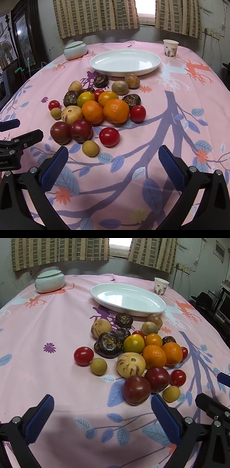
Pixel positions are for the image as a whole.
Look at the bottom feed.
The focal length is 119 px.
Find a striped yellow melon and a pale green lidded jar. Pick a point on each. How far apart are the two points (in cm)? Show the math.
Striped yellow melon: pixel (131, 365), depth ≈ 16.8 cm
Pale green lidded jar: pixel (50, 281), depth ≈ 37.0 cm
Gap across the image ≈ 41.3 cm
Depth gap = 37.0 − 16.8 = 20.2 cm
Distance = √(gap across the image² + depth gap²) = √(41.3² + 20.2²) = 46.0 cm
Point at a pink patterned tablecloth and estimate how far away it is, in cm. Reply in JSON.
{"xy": [24, 358], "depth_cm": 19.1}
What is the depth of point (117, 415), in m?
0.148
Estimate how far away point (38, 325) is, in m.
0.255
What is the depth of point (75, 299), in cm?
34.5
